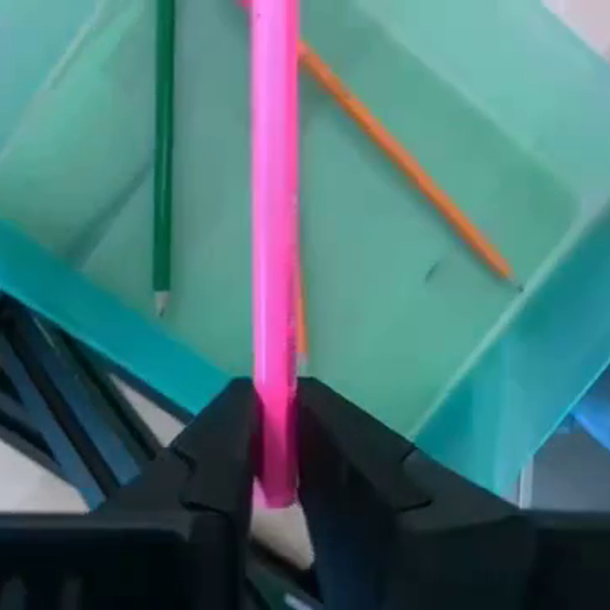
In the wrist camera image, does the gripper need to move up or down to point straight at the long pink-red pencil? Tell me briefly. Up, as the camera sees it.
